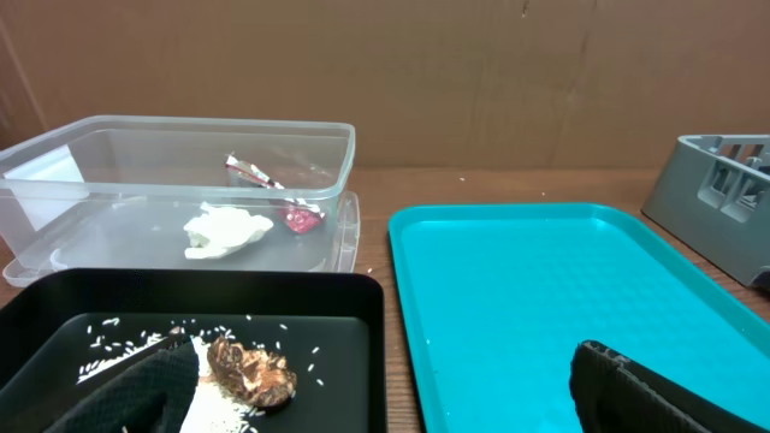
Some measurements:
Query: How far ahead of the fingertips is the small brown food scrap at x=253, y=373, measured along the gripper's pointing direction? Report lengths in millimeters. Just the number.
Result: 110
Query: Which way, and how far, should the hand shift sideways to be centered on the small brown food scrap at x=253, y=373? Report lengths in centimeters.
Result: left by 9
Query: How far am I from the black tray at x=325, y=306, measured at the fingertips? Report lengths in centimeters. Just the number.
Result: 24
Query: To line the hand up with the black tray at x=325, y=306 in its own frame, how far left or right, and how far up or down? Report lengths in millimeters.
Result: left by 50, down by 137
